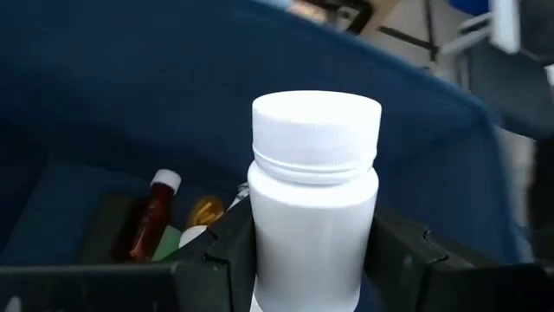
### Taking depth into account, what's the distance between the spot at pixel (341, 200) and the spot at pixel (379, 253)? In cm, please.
They're about 2.3 centimetres apart.

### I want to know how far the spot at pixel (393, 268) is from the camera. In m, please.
It's about 0.072 metres away.

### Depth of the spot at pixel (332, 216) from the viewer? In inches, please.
2.9 inches from the camera.

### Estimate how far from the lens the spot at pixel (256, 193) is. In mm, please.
About 78 millimetres from the camera.

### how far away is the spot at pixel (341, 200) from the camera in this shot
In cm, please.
Somewhere near 7.2 centimetres.

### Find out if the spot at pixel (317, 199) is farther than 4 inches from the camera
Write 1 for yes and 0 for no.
0

